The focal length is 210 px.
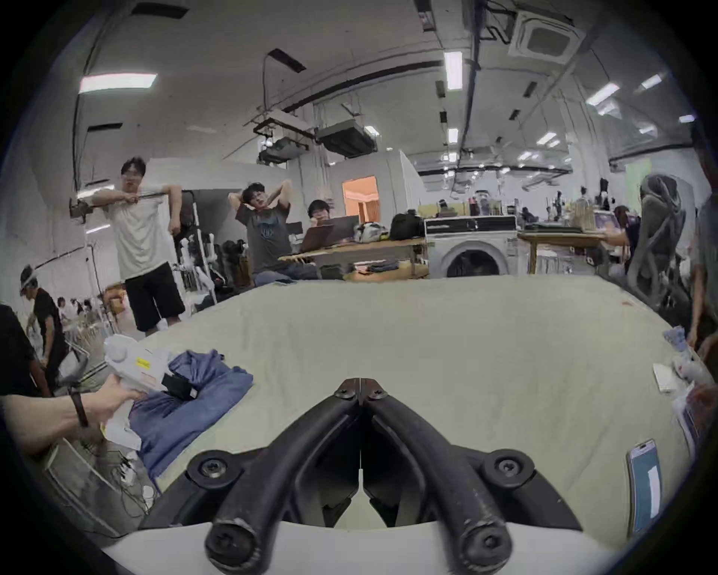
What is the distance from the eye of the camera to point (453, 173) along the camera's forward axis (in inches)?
266.39

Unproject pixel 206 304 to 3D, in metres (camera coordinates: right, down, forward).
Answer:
(-2.112, 0.237, 2.458)

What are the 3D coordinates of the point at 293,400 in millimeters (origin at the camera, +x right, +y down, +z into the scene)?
(-117, 202, 336)

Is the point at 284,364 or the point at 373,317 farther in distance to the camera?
the point at 373,317

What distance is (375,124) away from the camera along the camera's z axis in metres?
6.41

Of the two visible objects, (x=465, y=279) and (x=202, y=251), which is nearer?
(x=465, y=279)

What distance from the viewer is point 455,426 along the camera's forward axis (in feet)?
0.78

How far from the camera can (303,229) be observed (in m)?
6.06

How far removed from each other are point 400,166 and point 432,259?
5428 millimetres

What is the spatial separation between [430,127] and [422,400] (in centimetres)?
893.5

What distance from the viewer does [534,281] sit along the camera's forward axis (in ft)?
2.39

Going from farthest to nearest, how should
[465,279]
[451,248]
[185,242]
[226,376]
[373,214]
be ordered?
[373,214], [185,242], [451,248], [465,279], [226,376]

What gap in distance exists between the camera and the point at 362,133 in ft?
15.09

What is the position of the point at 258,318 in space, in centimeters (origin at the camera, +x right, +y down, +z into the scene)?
(-38.5, 11.9, 75.3)

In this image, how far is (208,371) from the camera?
40.3 centimetres

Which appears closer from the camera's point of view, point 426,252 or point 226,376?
point 226,376

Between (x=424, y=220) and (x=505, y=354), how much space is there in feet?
3.44

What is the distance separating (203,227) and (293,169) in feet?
10.51

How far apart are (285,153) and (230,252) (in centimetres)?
322.7

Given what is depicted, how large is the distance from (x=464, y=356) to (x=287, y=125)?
5347 millimetres

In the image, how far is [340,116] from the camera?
5776 millimetres

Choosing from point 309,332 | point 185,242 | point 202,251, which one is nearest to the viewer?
point 309,332

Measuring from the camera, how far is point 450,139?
5.33 m
